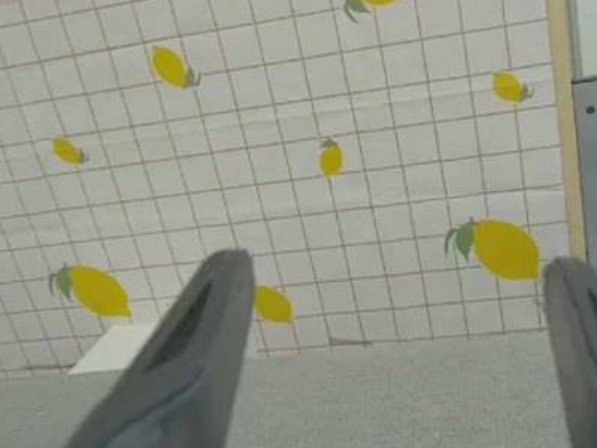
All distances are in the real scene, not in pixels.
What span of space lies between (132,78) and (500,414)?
73.9 centimetres

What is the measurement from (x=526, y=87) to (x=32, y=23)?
0.632 m

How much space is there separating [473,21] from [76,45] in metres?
0.507

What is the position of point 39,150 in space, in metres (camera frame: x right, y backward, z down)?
(-0.353, -1.049, -0.102)

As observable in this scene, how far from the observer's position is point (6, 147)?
106.0 centimetres

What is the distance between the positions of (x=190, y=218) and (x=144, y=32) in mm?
255

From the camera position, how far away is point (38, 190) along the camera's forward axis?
1.076 m

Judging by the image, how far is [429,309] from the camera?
991 mm

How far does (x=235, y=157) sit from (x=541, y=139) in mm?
393

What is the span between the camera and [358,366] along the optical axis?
45.5 cm

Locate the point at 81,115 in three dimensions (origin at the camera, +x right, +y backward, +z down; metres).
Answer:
(-0.287, -1.012, -0.145)

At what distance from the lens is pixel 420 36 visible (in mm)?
859

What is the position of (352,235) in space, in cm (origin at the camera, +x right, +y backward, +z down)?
(7.5, -97.8, 1.5)

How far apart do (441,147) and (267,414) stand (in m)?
0.555

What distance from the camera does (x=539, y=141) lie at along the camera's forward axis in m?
0.865

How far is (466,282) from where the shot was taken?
3.150ft

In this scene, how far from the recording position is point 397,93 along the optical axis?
2.922 ft

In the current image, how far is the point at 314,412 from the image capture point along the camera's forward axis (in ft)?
1.348
